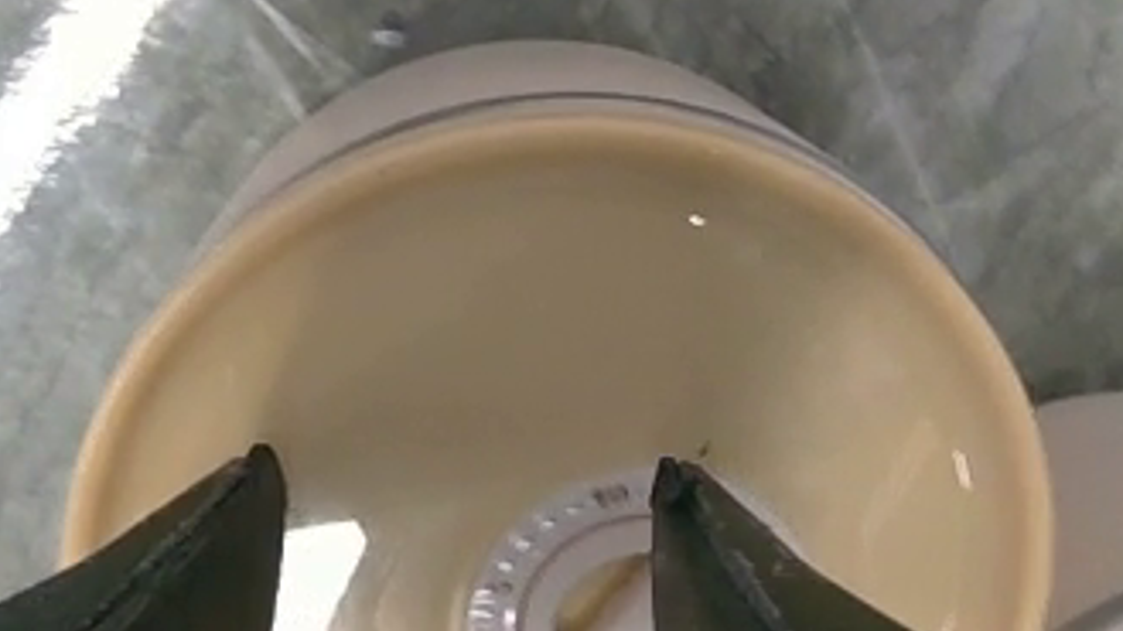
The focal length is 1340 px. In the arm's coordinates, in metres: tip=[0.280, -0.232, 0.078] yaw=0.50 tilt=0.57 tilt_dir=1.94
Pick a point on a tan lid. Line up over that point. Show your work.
Tan lid: at (465, 325)
Going straight down, the gripper lands at: (457, 484)
Gap right in the image: about 0.001 m
Gap up in the image: about 0.019 m
Image right, in the arm's axes = (cos(yaw), sin(yaw)) = (cos(0.50), sin(0.50)) = (0.878, 0.479)
Image up, in the arm's axes = (-sin(yaw), cos(yaw)) = (-0.479, 0.878)
Move = gap right * image right + gap up * image up = 0.001 * (0.878, 0.479) + 0.019 * (-0.479, 0.878) = (-0.008, 0.017) m
Target = tip + move = (0.280, -0.232) + (-0.008, 0.017) = (0.272, -0.215) m
Length of the move = sqrt((-0.008)^2 + 0.017^2) = 0.019 m
Lined up before the move (within 0.02 m)? 0.019 < 0.02, so yes
